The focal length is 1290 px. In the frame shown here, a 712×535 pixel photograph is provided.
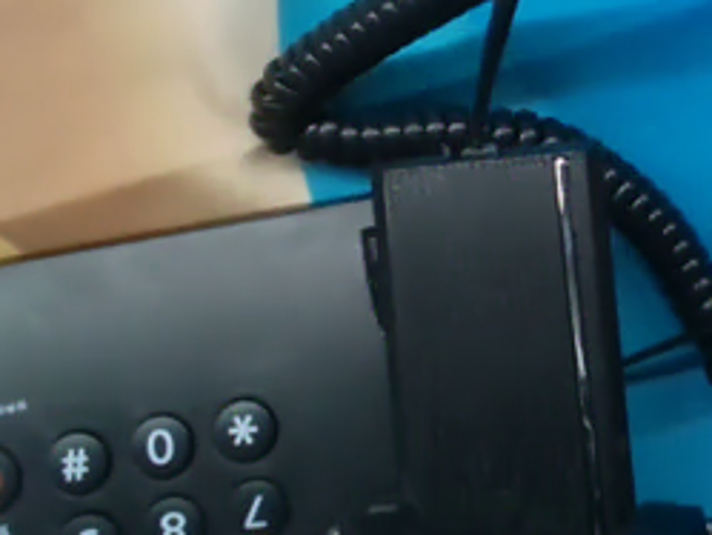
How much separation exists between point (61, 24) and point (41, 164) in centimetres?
3.3

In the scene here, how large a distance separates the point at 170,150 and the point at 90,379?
5.5 centimetres

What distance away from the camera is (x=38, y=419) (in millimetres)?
312

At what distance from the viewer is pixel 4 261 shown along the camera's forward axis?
31.4cm

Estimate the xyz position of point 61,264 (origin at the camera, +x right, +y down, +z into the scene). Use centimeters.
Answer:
(-6.7, -0.1, 31.1)

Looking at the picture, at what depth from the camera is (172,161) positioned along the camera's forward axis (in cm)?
31.1

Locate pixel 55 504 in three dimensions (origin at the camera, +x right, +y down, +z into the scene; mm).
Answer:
(-67, 53, 312)

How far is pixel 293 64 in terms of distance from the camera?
0.286 meters

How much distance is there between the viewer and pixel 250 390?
30.5 cm

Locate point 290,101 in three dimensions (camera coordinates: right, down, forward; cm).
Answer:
(-1.5, -3.7, 29.0)

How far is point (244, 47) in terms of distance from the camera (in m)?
0.302

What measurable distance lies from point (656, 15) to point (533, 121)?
0.039 meters

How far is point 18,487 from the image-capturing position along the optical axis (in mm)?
313

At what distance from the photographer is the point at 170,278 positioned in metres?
0.307

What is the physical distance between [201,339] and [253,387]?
0.053ft

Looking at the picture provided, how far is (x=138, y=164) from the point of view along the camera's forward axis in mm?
311

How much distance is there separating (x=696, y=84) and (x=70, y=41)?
145 mm

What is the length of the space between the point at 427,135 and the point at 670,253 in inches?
2.52
